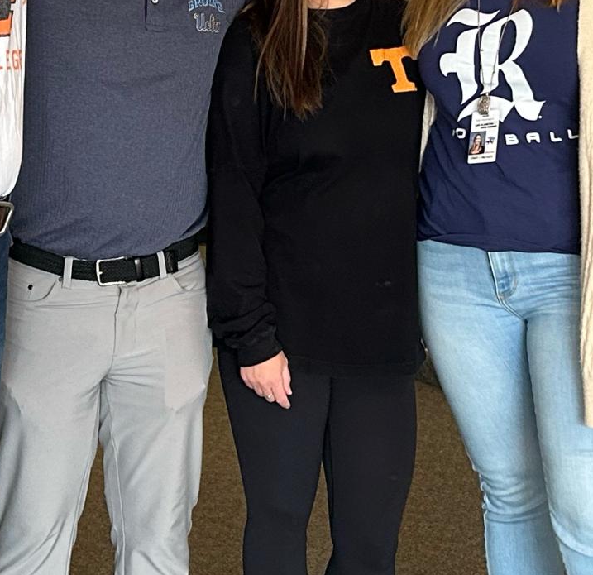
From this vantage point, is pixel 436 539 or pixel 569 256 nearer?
pixel 569 256

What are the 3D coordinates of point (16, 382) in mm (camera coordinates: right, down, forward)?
(-432, 147, 2277)

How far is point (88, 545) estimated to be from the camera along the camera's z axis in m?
3.59

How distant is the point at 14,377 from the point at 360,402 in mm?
540

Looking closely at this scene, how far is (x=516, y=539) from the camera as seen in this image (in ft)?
8.04

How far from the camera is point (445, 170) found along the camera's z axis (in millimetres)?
2284

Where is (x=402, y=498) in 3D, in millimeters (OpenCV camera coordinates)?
(169, 337, 2413)

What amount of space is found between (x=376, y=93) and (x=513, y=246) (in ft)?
1.02

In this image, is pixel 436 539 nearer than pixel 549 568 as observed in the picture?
No

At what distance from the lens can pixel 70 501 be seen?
233cm

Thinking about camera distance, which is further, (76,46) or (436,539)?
(436,539)

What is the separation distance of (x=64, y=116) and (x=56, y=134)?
1.2 inches

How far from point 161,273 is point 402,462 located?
49 centimetres

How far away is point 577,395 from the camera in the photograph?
221cm

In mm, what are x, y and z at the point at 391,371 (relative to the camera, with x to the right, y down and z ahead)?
(147, 129, 2323)

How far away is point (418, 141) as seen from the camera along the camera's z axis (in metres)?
2.33

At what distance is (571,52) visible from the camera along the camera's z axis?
7.09 ft

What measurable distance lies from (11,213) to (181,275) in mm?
336

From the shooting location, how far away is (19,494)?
2.30m

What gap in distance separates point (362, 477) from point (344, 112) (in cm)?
58

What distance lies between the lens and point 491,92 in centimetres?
221
